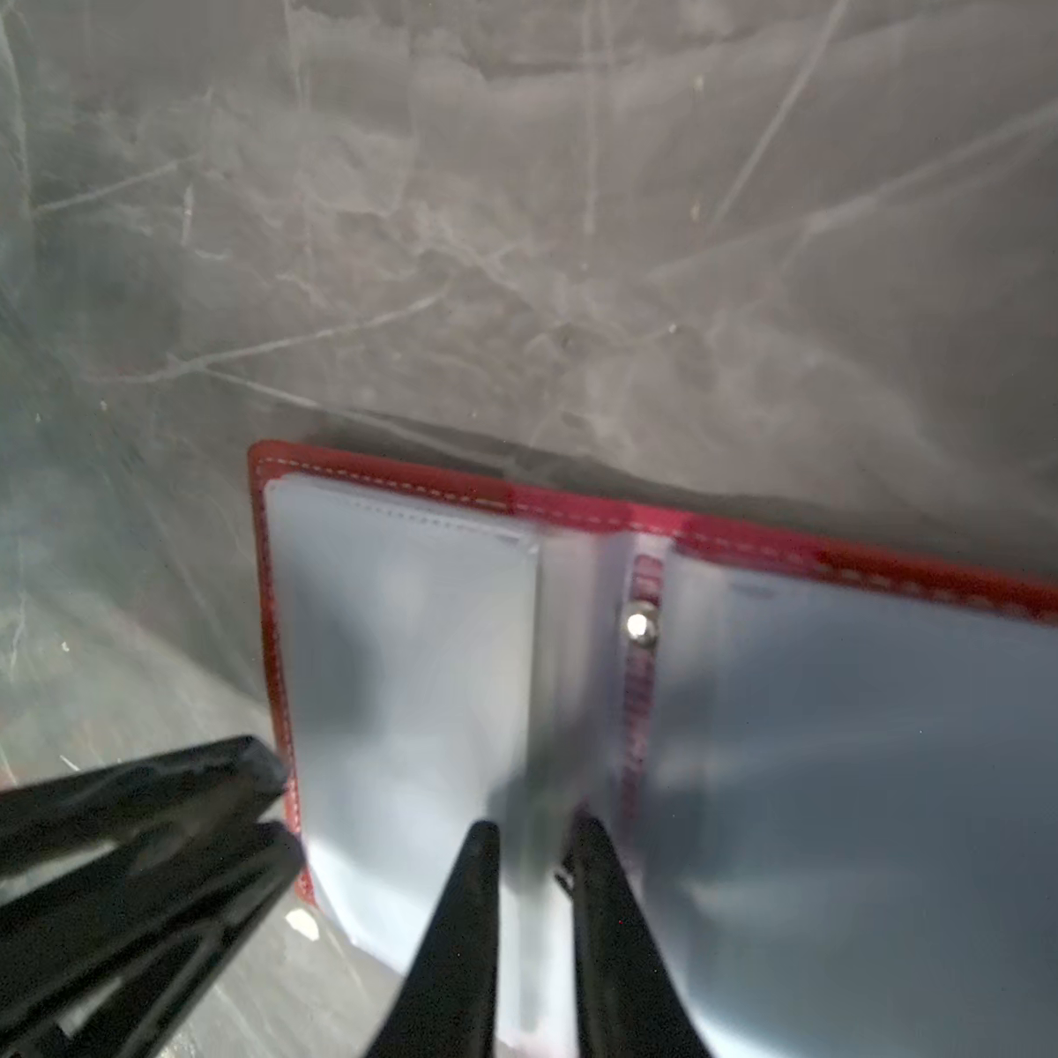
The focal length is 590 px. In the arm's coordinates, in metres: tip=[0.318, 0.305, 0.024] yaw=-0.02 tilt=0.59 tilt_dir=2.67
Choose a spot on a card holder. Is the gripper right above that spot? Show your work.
Card holder: at (927, 778)
Spot straight below the gripper: (551, 810)
Gap right in the picture ≈ 0.052 m
Gap up in the picture ≈ 0.025 m
Picture right, in the arm's axes = (cos(yaw), sin(yaw)) = (cos(-0.02), sin(-0.02)) = (1.000, -0.020)
Picture up, in the arm's axes = (-sin(yaw), cos(yaw)) = (0.020, 1.000)
Move = gap right × picture right + gap up × picture up = 0.052 × (1.000, -0.020) + 0.025 × (0.020, 1.000) = (0.052, 0.024) m
Target = tip + move = (0.318, 0.305) + (0.052, 0.024) = (0.370, 0.329) m
Distance to move = √(0.052² + 0.024²) = 0.057 m
Lined up (within 0.02 m)? 0.057 ≥ 0.02, so no
